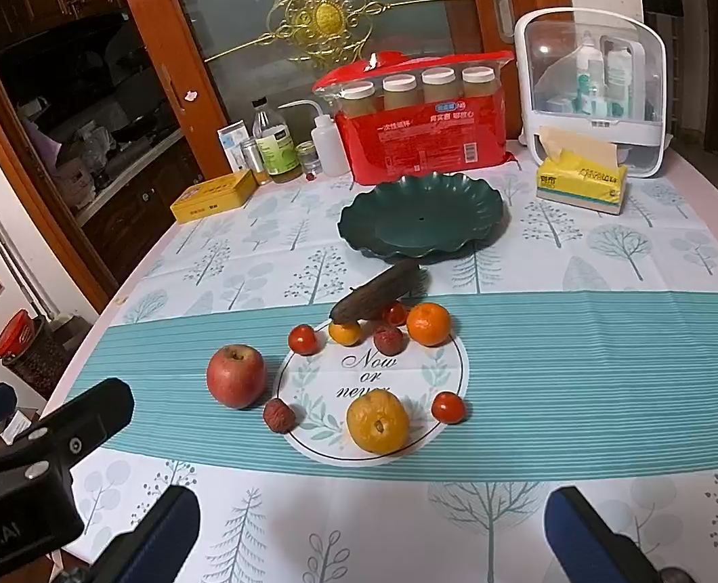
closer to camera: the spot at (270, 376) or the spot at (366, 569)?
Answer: Of the spot at (270, 376) and the spot at (366, 569), the shallower in depth is the spot at (366, 569).
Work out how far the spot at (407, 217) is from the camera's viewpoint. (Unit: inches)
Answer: As far as I can tell, the spot at (407, 217) is 24.6 in from the camera.
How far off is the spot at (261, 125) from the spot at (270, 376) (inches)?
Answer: The spot at (261, 125) lies at a distance from the spot at (270, 376) of about 23.6 in.
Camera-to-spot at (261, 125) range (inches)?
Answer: From the viewpoint of this photo, the spot at (261, 125) is 32.4 in away.
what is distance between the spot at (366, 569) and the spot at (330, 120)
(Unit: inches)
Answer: Going straight from the spot at (366, 569) to the spot at (330, 120) covers 30.1 in.
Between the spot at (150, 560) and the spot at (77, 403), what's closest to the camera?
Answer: Looking at the spot at (150, 560) and the spot at (77, 403), the camera sits closer to the spot at (150, 560).
